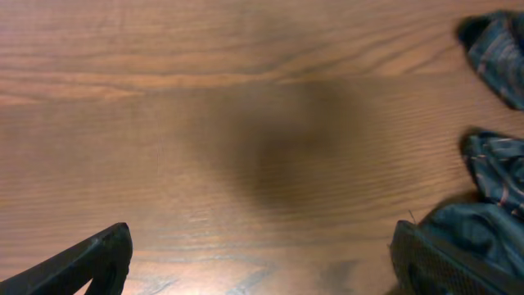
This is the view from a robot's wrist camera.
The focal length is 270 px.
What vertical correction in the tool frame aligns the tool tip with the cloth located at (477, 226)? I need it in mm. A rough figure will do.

down 96 mm

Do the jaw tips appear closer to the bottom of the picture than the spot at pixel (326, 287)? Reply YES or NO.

NO

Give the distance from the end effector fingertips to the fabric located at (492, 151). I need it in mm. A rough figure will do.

286 mm

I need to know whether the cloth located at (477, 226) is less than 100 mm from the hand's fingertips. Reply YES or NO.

NO

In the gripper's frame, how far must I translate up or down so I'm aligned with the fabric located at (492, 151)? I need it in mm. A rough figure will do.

down 41 mm

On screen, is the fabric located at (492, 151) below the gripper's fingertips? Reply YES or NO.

NO

